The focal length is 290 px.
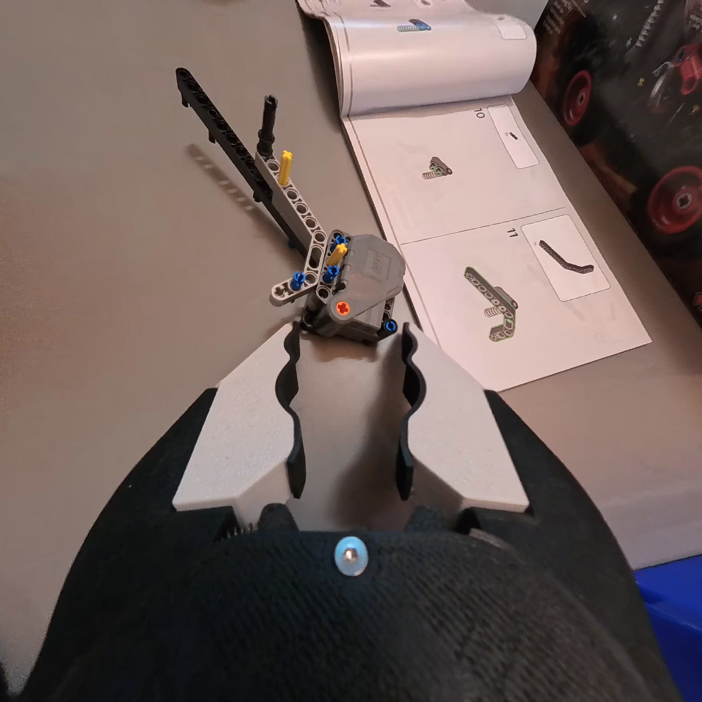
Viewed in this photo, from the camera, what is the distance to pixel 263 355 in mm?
106

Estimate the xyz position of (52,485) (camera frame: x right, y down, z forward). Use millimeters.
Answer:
(-128, 58, 126)

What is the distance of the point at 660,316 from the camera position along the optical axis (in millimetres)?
175

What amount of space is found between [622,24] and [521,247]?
13.2cm

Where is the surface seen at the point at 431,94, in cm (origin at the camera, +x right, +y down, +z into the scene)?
(5.3, -16.9, 19.3)

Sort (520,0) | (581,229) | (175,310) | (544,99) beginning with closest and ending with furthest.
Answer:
(175,310), (581,229), (544,99), (520,0)

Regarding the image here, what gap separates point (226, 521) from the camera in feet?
0.19

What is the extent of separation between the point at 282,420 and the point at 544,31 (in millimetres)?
314

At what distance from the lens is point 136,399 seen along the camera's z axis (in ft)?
0.46

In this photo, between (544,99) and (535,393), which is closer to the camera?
(535,393)

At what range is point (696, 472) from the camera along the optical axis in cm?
15.0

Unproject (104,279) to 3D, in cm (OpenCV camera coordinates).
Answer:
(-12.9, -3.8, 15.4)

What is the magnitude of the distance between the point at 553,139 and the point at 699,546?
25.4cm

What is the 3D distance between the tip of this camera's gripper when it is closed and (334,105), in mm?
163

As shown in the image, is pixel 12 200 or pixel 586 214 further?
pixel 586 214

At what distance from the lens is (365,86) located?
18.0 centimetres

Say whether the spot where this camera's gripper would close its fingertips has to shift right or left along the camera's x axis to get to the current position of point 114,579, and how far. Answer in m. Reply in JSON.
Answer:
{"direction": "left", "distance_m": 0.040}

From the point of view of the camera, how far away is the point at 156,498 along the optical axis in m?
0.06

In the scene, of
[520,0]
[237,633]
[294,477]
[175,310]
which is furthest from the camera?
[520,0]

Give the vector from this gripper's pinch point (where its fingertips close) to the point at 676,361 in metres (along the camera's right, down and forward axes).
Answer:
(0.185, 0.020, 0.015)

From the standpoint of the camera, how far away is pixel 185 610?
0.04m

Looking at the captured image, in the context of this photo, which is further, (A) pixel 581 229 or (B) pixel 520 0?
(B) pixel 520 0

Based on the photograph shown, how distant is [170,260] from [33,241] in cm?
7.2

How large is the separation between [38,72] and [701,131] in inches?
15.24

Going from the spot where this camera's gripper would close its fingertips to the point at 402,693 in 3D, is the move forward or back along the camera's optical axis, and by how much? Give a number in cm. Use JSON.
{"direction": "back", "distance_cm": 11.6}

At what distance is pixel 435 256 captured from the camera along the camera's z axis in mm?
173

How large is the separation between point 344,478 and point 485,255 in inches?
5.83
